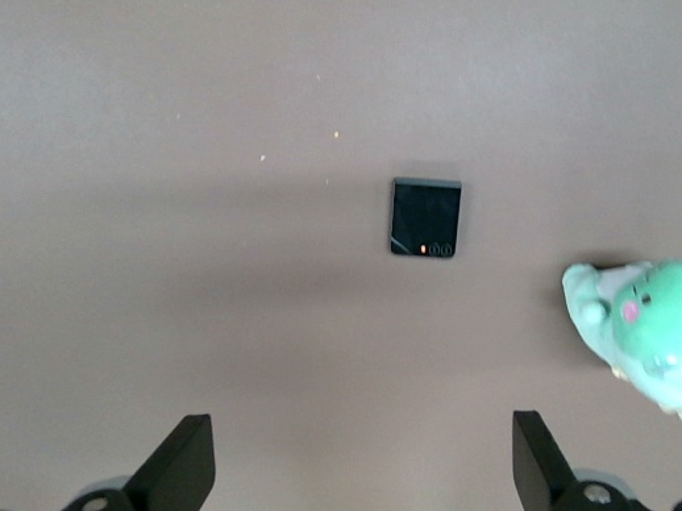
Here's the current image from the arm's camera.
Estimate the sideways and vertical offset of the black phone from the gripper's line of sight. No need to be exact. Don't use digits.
right: four centimetres, then up: three centimetres
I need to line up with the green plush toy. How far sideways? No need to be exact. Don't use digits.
right: twenty-three centimetres
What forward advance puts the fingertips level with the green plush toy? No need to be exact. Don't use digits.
twenty-three centimetres
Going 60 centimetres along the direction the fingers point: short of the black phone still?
no
